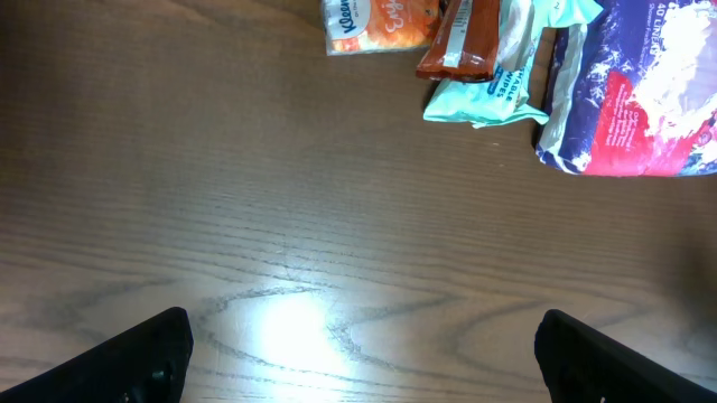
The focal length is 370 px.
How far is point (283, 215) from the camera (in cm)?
27.0
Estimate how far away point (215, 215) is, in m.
0.263
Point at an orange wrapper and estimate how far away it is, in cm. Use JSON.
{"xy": [372, 26], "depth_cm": 22.1}
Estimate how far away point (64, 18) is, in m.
0.226
